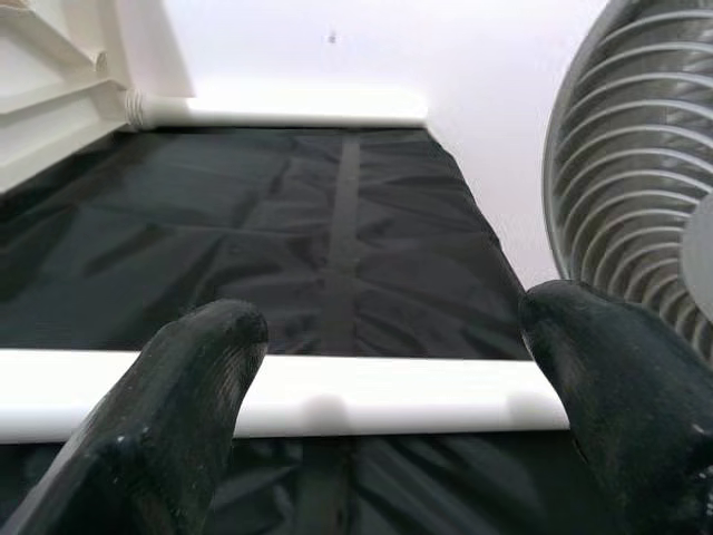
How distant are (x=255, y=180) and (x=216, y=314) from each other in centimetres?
35.3

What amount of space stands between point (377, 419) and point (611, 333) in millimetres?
115

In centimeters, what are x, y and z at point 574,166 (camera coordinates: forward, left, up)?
(21.2, -10.2, 4.5)

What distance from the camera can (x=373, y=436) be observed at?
17.6cm

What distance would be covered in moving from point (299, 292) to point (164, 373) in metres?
0.200

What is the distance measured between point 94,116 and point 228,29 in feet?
0.560

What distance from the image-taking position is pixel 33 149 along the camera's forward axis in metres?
0.383

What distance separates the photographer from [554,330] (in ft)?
0.284

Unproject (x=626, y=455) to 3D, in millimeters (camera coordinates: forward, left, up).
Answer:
(65, -39, -28)

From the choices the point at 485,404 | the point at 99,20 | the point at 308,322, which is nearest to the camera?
the point at 485,404

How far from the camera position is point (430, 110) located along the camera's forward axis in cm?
53.8

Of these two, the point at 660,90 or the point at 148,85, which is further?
the point at 148,85

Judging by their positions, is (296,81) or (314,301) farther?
(296,81)

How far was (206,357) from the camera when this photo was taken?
0.238 ft

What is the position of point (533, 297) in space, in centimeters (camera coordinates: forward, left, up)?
(9.6, -3.7, -0.7)

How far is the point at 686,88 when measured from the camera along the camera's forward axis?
17.4 centimetres

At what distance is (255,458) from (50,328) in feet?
0.413

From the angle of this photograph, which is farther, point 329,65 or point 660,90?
point 329,65

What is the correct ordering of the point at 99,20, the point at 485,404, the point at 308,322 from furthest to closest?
the point at 99,20 > the point at 308,322 > the point at 485,404

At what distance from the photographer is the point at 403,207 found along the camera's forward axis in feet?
1.281

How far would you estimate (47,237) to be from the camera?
0.945 ft

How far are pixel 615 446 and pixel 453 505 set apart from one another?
0.104m

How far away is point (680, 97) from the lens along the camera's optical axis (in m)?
0.176
